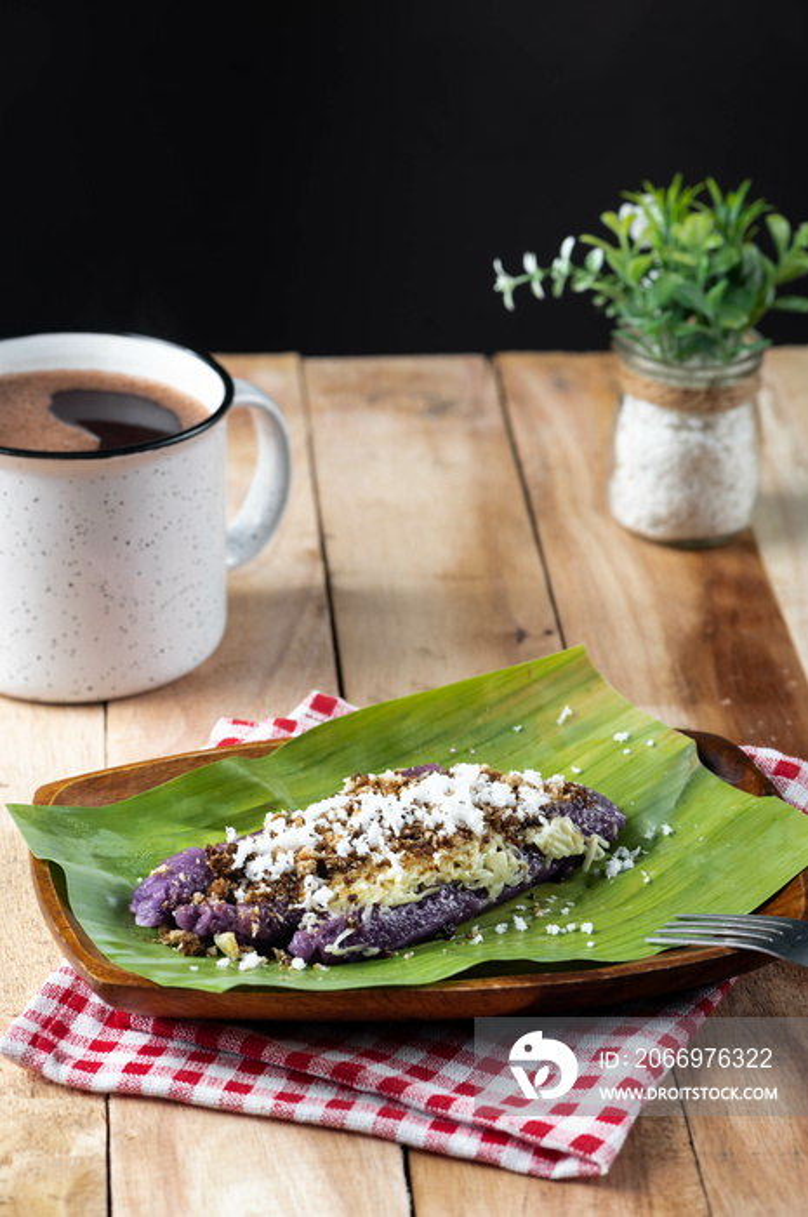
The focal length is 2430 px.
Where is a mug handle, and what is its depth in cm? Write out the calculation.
Pixel: (263, 478)
Edges: (249, 560), (268, 397)
Size in the image = √((268 - 249)² + (560 - 397)²) = 164 px
True size ≈ 6.0 cm
Depth = focal length · true size / size in the image = 2430 · 6.0 / 164 = 88.9 cm
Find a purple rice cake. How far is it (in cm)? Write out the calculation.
Pixel: (377, 864)
Edges: (138, 924), (621, 812)
Size in the image = √((621 - 138)² + (924 - 812)²) = 496 px
True size ≈ 14.0 cm
Depth = focal length · true size / size in the image = 2430 · 14.0 / 496 = 68.6 cm
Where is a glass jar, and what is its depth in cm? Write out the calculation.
Pixel: (685, 447)
Edges: (682, 545), (688, 360)
Size in the image = √((688 - 682)² + (545 - 360)²) = 185 px
True size ≈ 7.1 cm
Depth = focal length · true size / size in the image = 2430 · 7.1 / 185 = 93.3 cm
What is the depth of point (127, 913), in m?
0.686
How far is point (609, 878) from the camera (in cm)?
70.7
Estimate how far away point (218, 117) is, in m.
1.132
